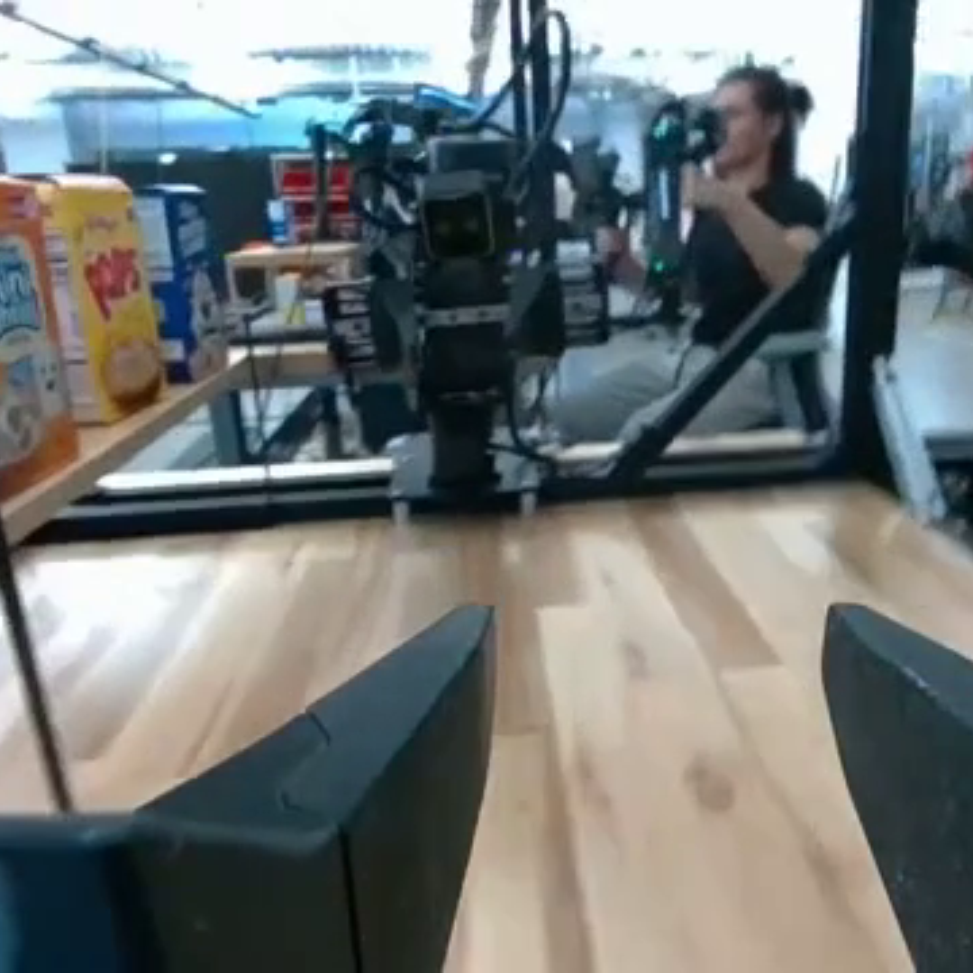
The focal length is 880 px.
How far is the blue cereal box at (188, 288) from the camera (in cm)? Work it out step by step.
Actual size ≈ 12.1 cm
Edge pixels: (169, 185), (205, 374)
Size in pixels = √((205 − 169)² + (374 − 185)²) = 192 px
Depth = focal length × actual size / size in pixels = 880 × 12.1 / 192 = 55.5 cm
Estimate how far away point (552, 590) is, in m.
0.600
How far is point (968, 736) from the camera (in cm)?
7.2
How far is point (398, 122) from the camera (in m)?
0.642
